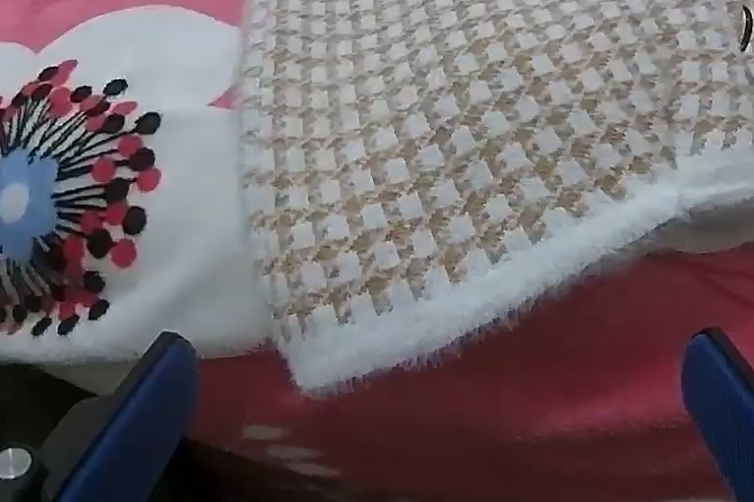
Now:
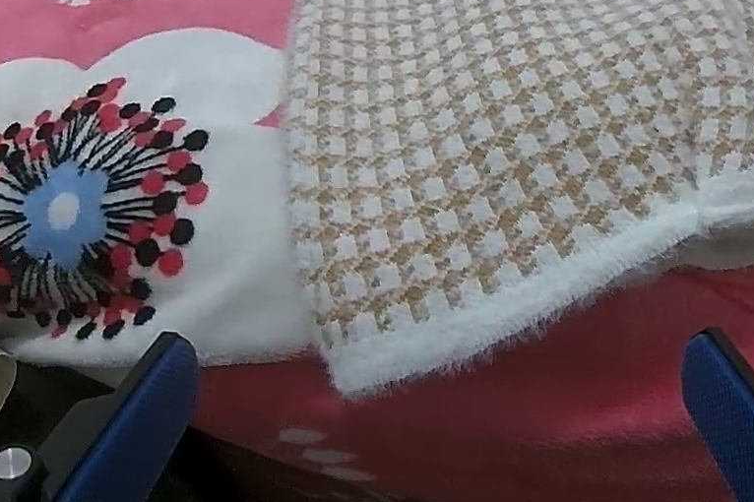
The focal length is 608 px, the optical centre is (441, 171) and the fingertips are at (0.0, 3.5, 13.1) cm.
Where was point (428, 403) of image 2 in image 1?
[394, 398]
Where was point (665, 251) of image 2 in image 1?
[643, 235]
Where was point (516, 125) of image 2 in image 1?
[483, 102]
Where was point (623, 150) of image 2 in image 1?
[598, 128]
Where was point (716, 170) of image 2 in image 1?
[696, 149]
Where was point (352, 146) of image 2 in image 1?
[310, 126]
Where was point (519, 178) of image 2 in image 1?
[486, 159]
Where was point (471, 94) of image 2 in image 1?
[434, 69]
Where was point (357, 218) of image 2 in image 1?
[315, 203]
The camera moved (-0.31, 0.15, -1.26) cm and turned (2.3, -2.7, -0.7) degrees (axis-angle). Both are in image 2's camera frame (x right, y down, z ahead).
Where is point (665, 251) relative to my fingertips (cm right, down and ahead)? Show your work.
Match in image 1: (643, 235)
Lens distortion: too large to triangulate
Depth by eye ≈ 17.7 cm
Right of the camera ≈ 6.9 cm
Down from the camera ≈ 2.5 cm
Offset = (right, down, depth) - fingertips = (6.9, 2.5, 17.7) - (0.0, 3.5, 13.1) = (6.9, -1.0, 4.6) cm
Would closing now pinch that exact spot? no
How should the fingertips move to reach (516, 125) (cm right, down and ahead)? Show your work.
Match in image 1: (483, 102)
Lens distortion: small
With the camera's turn undone = (483, 102) rotated by (-2.3, 2.7, 0.7) degrees = (512, 127)
Shift in x = 512 - 516 = -4 px, too small to triangulate
Depth by eye ≈ 20.9 cm
Right of the camera = (x - centre x) × depth / focal length = (516 - 441) × 20.9 / 608 = 2.6 cm
Down from the camera = (y - centre y) × depth / focal length = (125 - 171) × 20.9 / 608 = -1.6 cm
Offset = (right, down, depth) - fingertips = (2.6, -1.6, 20.9) - (0.0, 3.5, 13.1) = (2.6, -5.1, 7.8) cm
Would closing now pinch that exact spot? no
